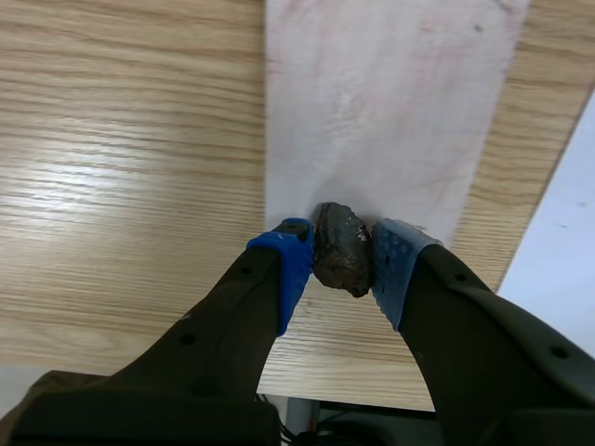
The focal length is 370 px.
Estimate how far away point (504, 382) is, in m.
0.07
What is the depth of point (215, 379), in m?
0.07
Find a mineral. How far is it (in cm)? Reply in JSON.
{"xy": [341, 243], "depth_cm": 12.6}
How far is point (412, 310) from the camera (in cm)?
11.1
